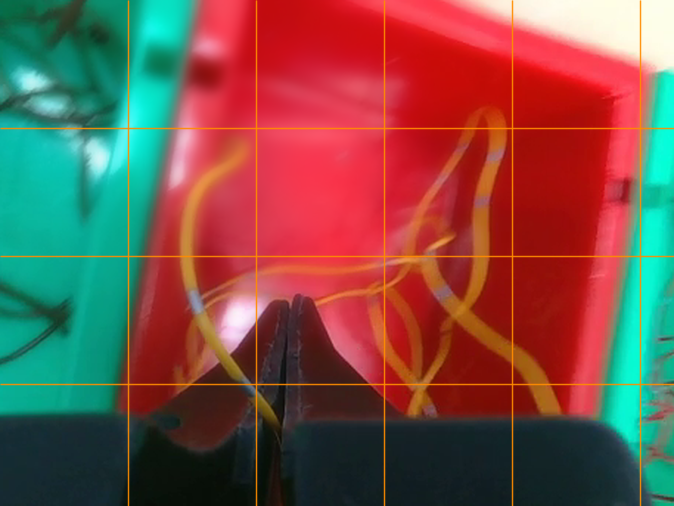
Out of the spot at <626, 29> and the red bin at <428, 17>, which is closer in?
the red bin at <428, 17>
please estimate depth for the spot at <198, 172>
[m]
0.12 m
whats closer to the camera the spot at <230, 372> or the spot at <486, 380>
the spot at <230, 372>
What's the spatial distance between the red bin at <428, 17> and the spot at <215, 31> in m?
0.05 m
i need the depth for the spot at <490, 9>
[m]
0.23 m
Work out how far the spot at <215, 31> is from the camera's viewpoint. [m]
0.12 m
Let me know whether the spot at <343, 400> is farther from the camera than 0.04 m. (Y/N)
Y
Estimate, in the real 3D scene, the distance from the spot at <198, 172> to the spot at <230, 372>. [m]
0.04 m
